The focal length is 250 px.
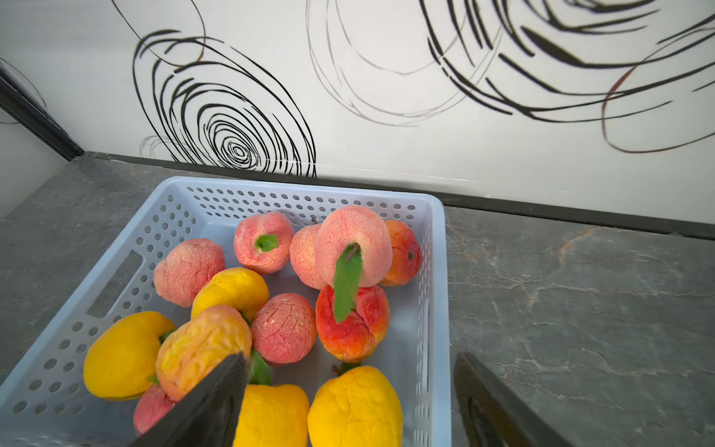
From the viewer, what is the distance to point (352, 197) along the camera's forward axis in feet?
0.89

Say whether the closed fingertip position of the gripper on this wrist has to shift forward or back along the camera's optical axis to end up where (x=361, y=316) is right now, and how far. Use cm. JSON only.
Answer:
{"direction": "forward", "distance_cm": 12.2}

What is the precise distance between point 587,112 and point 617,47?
57mm

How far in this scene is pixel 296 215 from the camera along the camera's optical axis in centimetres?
31.6

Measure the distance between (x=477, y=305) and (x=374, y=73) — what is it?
0.27m

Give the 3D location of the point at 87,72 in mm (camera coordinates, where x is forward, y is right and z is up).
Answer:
(410, -431, 230)

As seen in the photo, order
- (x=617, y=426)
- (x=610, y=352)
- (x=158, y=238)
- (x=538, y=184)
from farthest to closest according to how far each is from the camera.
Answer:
(x=538, y=184)
(x=158, y=238)
(x=610, y=352)
(x=617, y=426)

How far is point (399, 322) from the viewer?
26.9 centimetres

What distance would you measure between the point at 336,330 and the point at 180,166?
1.585 feet

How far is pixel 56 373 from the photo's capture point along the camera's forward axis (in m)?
0.22

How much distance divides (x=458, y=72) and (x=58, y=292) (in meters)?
0.58

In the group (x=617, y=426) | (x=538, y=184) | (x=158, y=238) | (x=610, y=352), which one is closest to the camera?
(x=617, y=426)

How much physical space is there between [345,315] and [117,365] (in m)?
0.21

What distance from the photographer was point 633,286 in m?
0.26

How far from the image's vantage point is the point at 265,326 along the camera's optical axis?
22.0 cm

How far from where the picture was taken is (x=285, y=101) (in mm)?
357

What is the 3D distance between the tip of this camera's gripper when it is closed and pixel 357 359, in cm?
14.0

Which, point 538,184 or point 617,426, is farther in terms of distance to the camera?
point 538,184

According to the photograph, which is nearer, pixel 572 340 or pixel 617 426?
pixel 617 426

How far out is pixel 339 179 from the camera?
429 mm

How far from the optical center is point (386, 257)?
19.9 cm

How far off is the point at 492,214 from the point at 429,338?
210 mm

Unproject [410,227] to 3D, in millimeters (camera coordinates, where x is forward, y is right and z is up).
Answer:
(275, 67, -6)

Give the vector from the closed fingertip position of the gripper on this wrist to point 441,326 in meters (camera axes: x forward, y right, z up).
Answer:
(0.090, 0.067, -0.022)

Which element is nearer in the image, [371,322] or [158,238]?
[371,322]

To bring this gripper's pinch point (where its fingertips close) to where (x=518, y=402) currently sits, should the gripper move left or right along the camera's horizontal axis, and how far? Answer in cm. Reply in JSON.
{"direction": "right", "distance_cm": 4.6}

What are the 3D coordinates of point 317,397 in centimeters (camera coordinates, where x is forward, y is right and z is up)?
(19.4, -2.5, -12.7)
